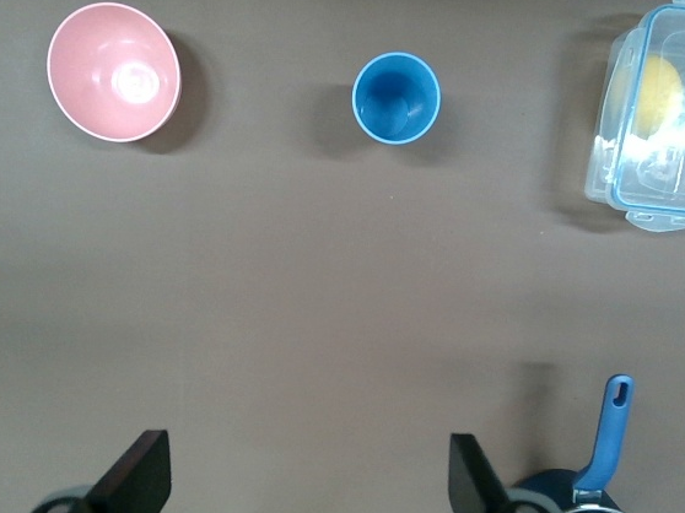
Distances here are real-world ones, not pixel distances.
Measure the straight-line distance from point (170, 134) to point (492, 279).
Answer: 42.3 cm
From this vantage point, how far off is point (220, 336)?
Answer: Roughly 59.5 cm.
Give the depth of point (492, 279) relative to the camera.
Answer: 58.6 cm from the camera.
